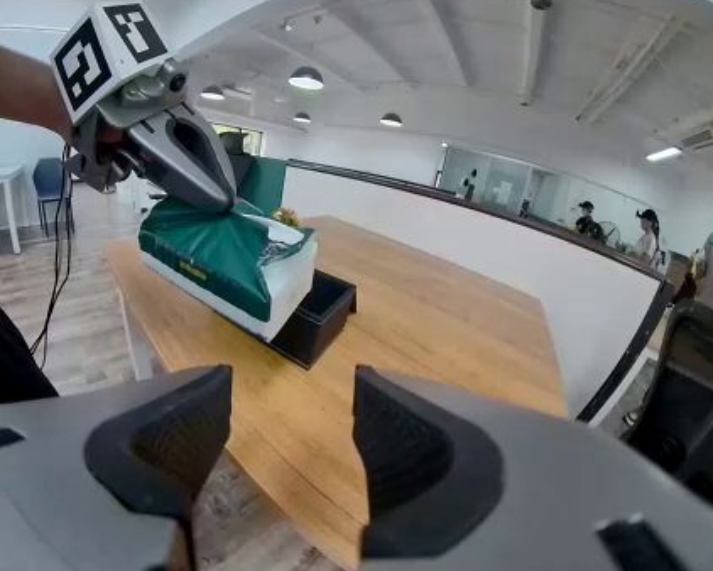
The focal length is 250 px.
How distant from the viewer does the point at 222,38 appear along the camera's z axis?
1.561 meters

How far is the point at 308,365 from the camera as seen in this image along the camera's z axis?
0.361 m

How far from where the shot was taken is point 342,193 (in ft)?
4.116

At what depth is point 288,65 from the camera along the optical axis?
13.557ft

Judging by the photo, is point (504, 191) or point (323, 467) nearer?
point (323, 467)

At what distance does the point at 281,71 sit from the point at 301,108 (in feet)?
3.675

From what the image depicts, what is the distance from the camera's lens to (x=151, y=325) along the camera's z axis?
1.060 feet

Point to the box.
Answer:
[323,311]

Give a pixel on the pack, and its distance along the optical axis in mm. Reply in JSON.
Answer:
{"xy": [215, 254], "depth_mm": 175}

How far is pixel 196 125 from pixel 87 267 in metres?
2.360

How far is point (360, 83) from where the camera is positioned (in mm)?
4869

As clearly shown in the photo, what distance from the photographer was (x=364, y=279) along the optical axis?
70.5 centimetres

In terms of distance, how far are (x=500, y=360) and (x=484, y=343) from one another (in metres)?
0.055

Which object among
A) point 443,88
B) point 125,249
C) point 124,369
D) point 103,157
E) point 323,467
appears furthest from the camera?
point 443,88

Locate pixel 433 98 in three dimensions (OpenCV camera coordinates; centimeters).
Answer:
(196.8, -416.5, 499.5)

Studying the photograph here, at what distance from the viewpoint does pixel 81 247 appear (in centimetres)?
156.1

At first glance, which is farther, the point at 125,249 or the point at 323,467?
the point at 125,249

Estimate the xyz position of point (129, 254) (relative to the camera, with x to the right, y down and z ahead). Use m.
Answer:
(-0.533, -0.057, 0.455)

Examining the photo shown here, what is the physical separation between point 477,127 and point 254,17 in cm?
518.3
